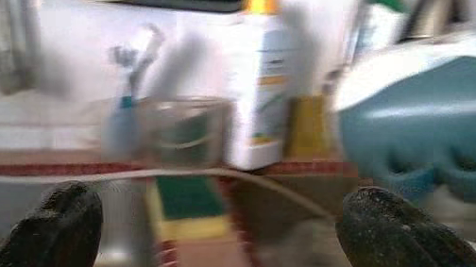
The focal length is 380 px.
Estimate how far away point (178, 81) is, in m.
0.56
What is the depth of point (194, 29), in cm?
53.5
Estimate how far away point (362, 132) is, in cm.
22.8
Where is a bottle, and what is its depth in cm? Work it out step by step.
Pixel: (258, 42)
Opposite edges: (227, 82), (289, 81)
Span in pixels = sqrt((289 - 227)^2 + (82 - 81)^2) = 62 px
Actual span: about 8.1 cm
Depth = focal length * actual span / span in pixels = 380 * 8.1 / 62 = 49.6 cm
